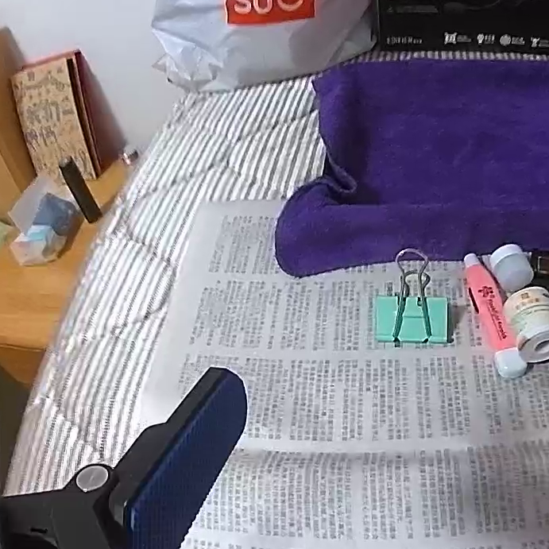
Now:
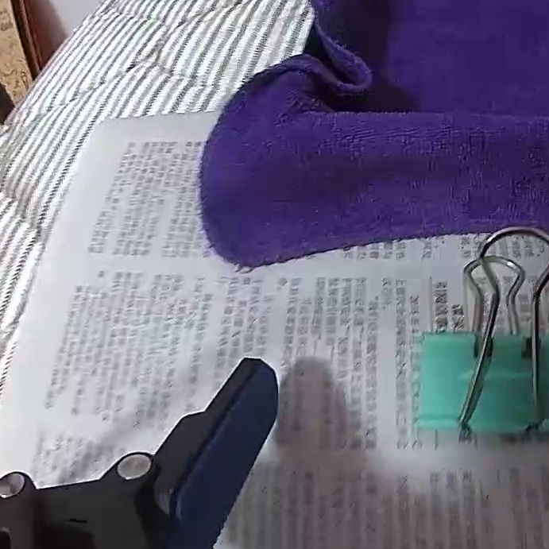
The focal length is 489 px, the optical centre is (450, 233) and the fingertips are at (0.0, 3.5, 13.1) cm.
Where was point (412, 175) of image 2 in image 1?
[375, 234]
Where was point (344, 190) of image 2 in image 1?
[344, 242]
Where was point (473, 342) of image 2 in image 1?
[398, 300]
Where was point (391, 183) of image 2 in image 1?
[366, 238]
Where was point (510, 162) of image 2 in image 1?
[420, 226]
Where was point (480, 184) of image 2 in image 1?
[407, 237]
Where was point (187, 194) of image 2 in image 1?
[263, 243]
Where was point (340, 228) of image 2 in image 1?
[343, 259]
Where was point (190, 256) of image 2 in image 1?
[268, 272]
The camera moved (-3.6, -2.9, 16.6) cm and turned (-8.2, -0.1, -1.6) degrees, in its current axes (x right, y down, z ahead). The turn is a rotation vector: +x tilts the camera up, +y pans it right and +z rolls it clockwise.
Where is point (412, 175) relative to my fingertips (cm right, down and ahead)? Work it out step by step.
Same point in image 1: (375, 234)
Lens distortion: too large to triangulate
Depth by eye ~ 13.6 cm
Right of the camera = (x - centre x) * depth / focal length = (412 - 450) * 13.6 / 489 = -1.1 cm
Down from the camera = (y - centre y) * depth / focal length = (175 - 233) * 13.6 / 489 = -1.6 cm
From the fingertips = (right, down, depth) - fingertips = (-1.1, -1.6, 13.6) - (0.0, 3.5, 13.1) = (-1.1, -5.1, 0.5) cm
If I closed now, would that point be between the fingertips? no
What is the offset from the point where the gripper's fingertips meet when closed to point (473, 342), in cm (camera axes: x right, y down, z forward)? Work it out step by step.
Same point in image 1: (398, 300)
Lens distortion: small
With the camera's turn undone = (398, 300) rotated by (8.2, 0.1, 1.6) degrees = (398, 228)
Disparity in y = 228 - 342 = -114 px
Pixels from centre = 228 - 233 = -5 px
Depth = (focal length * move down - pixels from centre * move ahead) / disparity = (489 * (-2.9) - (-5) * 16.6) / (-114) = (-1418.1 - (-83)) / (-114) = -1335.1 / (-114) = 11.7 cm
Right of the camera = (x - centre x) * depth / focal length = (473 - 450) * 11.7 / 489 = 0.6 cm
Down from the camera = (y - centre y) * depth / focal length = (342 - 233) * 11.7 / 489 = 2.6 cm
From the fingertips = (right, down, depth) - fingertips = (0.6, 2.6, 11.7) - (0.0, 3.5, 13.1) = (0.6, -0.9, -1.4) cm
If I closed now, would that point be between the fingertips? maybe
